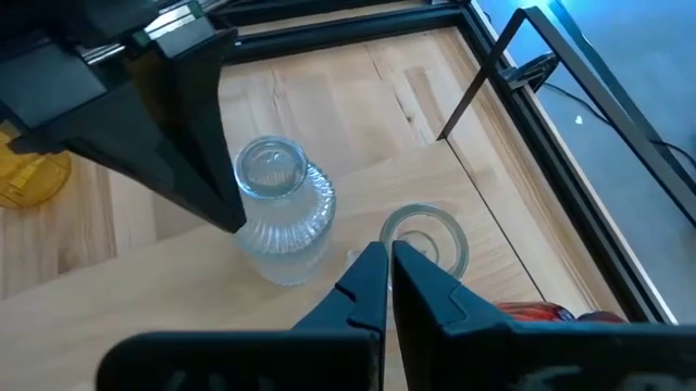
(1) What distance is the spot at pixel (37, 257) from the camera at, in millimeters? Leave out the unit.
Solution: 283
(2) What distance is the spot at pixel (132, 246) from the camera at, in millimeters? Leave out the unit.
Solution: 295
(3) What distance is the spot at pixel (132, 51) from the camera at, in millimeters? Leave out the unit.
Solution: 117
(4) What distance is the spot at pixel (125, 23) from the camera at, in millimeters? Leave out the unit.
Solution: 99
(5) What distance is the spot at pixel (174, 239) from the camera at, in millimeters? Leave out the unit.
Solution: 256
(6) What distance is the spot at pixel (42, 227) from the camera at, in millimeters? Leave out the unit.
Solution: 293
